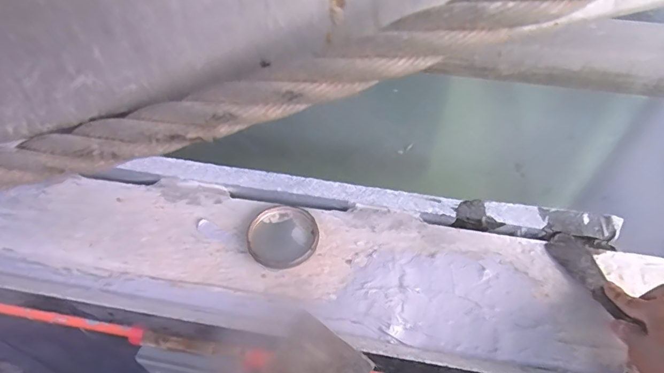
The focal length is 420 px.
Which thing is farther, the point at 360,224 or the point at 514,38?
the point at 360,224

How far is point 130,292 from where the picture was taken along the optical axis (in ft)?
1.578

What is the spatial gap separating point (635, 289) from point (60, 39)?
1.925 ft

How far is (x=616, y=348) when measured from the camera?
445 mm

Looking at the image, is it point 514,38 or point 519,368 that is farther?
point 519,368

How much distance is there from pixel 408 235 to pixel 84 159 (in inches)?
18.96

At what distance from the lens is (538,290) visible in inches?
19.17

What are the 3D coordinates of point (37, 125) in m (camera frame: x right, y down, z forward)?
(-0.051, -0.011, 0.073)

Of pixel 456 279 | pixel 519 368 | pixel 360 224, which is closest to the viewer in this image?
pixel 519 368

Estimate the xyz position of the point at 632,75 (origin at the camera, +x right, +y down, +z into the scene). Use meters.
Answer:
(0.199, -0.073, 0.278)

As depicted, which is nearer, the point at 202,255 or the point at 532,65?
the point at 532,65

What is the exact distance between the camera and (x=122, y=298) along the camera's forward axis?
0.471 meters

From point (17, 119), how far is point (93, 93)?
0.013m

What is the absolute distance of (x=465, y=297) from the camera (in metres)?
0.476

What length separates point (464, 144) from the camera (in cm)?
145.9

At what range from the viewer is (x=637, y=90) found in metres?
0.287

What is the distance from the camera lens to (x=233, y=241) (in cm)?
52.9

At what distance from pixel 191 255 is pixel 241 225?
7.1 cm

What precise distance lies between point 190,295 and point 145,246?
99 millimetres

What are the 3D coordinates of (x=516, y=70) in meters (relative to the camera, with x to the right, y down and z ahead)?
(0.126, -0.080, 0.288)

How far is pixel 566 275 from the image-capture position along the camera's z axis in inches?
19.51

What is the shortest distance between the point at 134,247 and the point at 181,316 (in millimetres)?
131

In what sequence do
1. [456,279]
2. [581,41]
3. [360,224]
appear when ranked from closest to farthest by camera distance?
[581,41] < [456,279] < [360,224]
